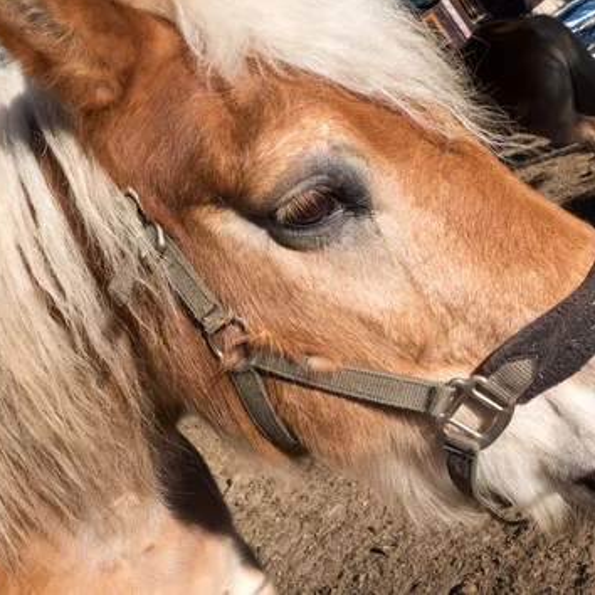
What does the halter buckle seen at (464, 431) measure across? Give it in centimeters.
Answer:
about 5.1 cm
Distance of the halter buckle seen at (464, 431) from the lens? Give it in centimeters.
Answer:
about 60.1 cm
